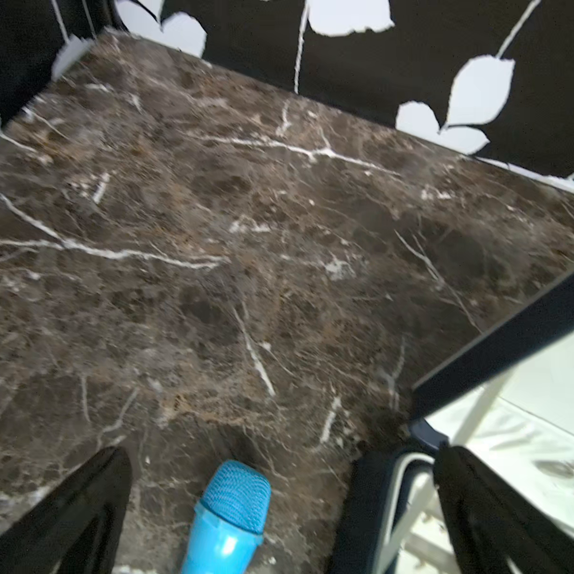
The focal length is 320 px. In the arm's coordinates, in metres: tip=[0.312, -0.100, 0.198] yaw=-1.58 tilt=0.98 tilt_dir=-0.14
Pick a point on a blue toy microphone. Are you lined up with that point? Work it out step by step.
Blue toy microphone: pixel (230, 509)
Going straight down, the gripper lands at: (242, 462)
Error right in the picture ≈ -0.007 m
Error up in the picture ≈ -0.025 m
Picture right, in the arm's axes = (cos(yaw), sin(yaw)) = (cos(-1.58), sin(-1.58)) = (-0.009, -1.000)
Picture up, in the arm's axes = (-sin(yaw), cos(yaw)) = (1.000, -0.009)
Move = error right × picture right + error up × picture up = -0.007 × (-0.009, -1.000) + (-0.025) × (1.000, -0.009) = (-0.025, 0.007) m
Target = tip + move = (0.312, -0.100) + (-0.025, 0.007) = (0.287, -0.093) m
Distance to move = √((-0.025)² + 0.007²) = 0.026 m
Lined up (within 0.02 m)? 0.026 ≥ 0.02, so no
